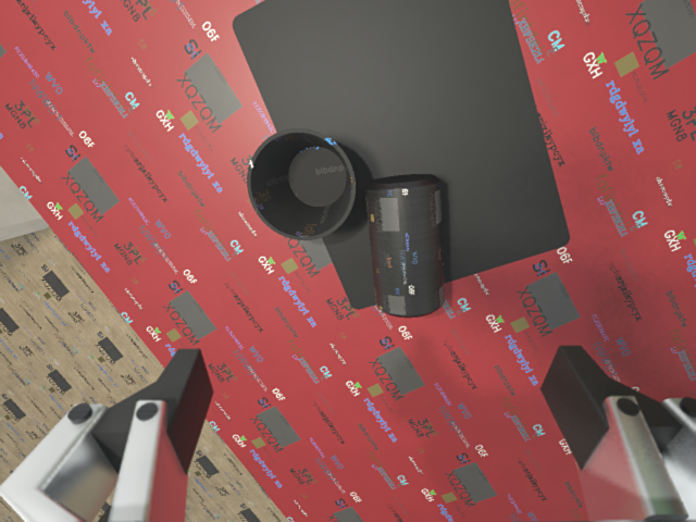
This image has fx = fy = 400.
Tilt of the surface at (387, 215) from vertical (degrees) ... 66
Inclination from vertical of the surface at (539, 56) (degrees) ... 90
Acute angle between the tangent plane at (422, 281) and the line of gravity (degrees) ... 67
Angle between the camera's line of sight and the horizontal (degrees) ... 70
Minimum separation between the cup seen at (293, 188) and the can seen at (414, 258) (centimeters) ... 1.0
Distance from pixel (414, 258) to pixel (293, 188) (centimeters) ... 14.6
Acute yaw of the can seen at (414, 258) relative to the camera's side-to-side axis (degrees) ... 84
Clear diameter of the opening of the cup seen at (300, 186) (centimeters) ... 8.7
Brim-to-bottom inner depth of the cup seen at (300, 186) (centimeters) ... 6.6
